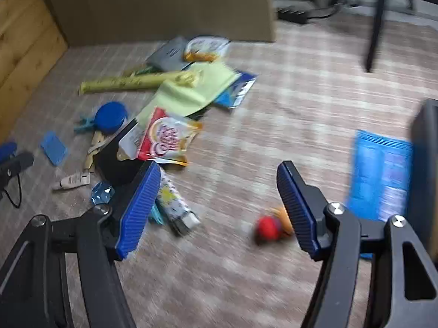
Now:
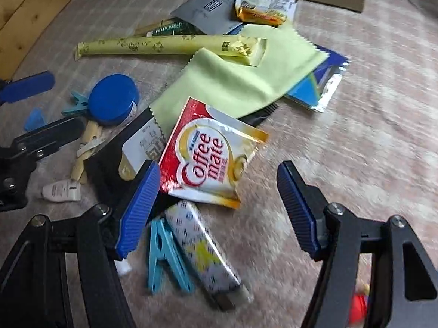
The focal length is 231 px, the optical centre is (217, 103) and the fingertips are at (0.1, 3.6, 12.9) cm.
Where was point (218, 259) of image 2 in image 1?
[175, 196]
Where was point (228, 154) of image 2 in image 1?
[180, 136]
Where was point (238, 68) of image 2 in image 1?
[186, 89]
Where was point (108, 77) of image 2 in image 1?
[106, 104]
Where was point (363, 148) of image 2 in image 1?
[264, 127]
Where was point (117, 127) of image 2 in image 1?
[114, 133]
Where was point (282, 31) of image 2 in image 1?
[214, 64]
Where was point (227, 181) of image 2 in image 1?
[179, 150]
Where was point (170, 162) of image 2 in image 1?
[147, 143]
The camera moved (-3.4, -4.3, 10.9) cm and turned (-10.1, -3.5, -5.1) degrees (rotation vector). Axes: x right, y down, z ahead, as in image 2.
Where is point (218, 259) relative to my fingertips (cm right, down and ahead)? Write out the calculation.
In image 1: (175, 196)
Lens distortion: too large to triangulate
Depth by eye ≈ 11.4 cm
Right of the camera ≈ 0.0 cm
Down from the camera ≈ 9.2 cm
From the fingertips = (right, down, depth) − fingertips = (0.0, 9.2, 11.4) − (0.1, 3.6, 12.9) = (-0.1, 5.6, -1.5) cm
Between the fingers? no
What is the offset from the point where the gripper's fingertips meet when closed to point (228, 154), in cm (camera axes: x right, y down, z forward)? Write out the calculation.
In image 1: (180, 136)
Lens distortion: small
With the camera's turn undone = (180, 136) rotated by (10.1, 3.5, 5.1) degrees = (194, 92)
Disparity in y = 92 − 154 = -62 px
Pixels from centre = 92 − 103 = -11 px
Depth = (focal length × move down − pixels from centre × move ahead) / disparity = (231 × (-4.3) − (-11) × 10.9) / (-62) = (-993.3 − (-119.9)) / (-62) = -873.4 / (-62) = 14.1 cm
Right of the camera = (x − centre x) × depth / focal length = (228 − 217) × 14.1 / 231 = 0.7 cm
Down from the camera = (y − centre y) × depth / focal length = (154 − 103) × 14.1 / 231 = 3.1 cm
From the fingertips = (right, down, depth) − fingertips = (0.7, 3.1, 14.1) − (0.1, 3.6, 12.9) = (0.6, -0.5, 1.2) cm
Between the fingers? maybe
